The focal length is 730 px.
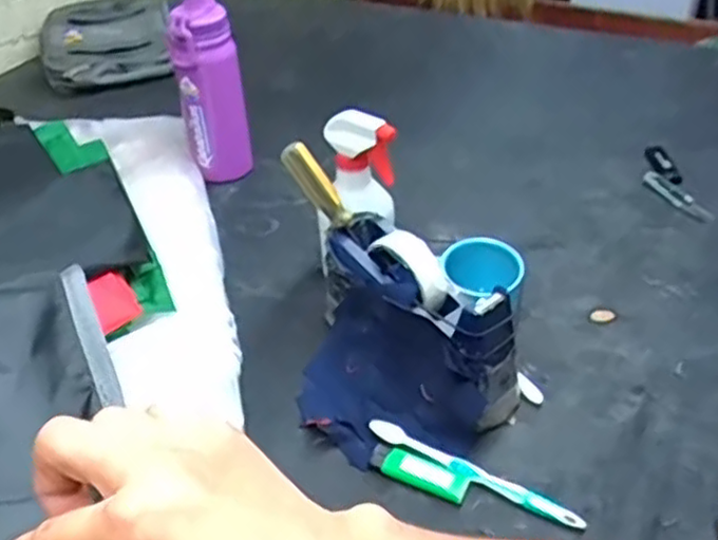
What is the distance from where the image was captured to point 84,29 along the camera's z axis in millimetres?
1283

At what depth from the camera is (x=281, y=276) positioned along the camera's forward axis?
2.629ft

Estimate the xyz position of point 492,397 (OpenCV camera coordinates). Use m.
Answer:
(0.110, 0.105, 0.601)

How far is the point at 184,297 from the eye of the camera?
2.468 feet

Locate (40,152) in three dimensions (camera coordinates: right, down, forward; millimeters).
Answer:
(-397, -146, 916)

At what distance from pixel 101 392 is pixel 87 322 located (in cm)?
4.1

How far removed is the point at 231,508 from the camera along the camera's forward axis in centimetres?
24.6

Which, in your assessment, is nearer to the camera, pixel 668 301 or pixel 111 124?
pixel 668 301

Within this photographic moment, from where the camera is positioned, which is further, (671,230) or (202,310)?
(671,230)

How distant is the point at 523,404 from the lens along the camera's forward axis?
644 millimetres

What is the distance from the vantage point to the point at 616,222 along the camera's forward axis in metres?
0.875

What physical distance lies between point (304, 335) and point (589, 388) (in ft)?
0.897

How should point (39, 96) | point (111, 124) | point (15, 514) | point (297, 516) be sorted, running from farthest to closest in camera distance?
1. point (39, 96)
2. point (111, 124)
3. point (15, 514)
4. point (297, 516)

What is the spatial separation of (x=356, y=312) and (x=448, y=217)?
255mm

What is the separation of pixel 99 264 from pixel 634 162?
0.667 m

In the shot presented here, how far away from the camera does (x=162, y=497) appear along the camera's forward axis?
237 millimetres

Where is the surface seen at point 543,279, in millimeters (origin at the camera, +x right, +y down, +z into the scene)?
(196, 10, 782)

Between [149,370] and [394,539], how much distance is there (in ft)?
1.456

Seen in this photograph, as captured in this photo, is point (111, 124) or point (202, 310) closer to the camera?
point (202, 310)

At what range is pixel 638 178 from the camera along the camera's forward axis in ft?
3.037

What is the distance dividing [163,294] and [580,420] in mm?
416

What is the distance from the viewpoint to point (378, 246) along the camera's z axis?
0.646m

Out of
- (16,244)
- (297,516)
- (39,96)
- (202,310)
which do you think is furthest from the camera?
(39,96)
